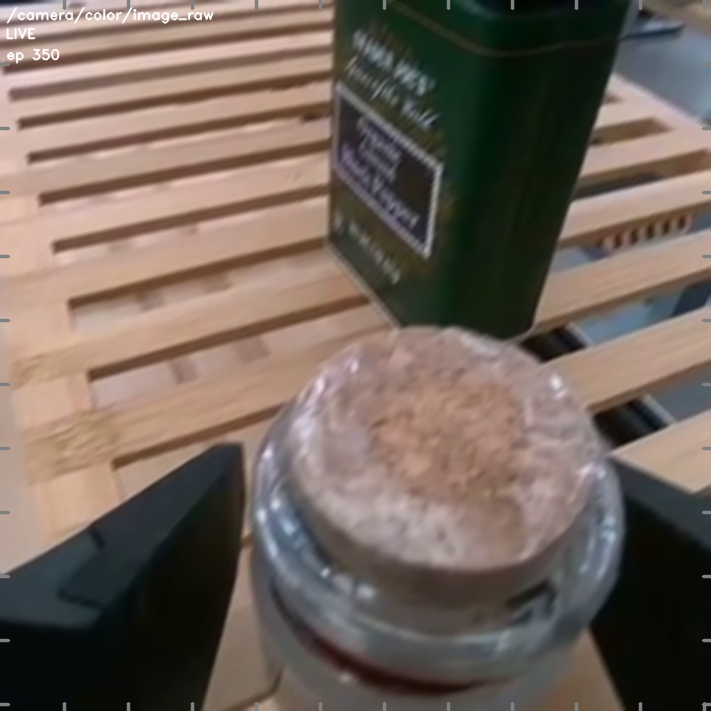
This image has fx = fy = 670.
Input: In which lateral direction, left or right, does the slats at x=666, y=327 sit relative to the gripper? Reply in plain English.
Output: Hmm, right.
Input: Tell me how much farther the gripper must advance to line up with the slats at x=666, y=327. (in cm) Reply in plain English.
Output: That'd be 6.7 centimeters.
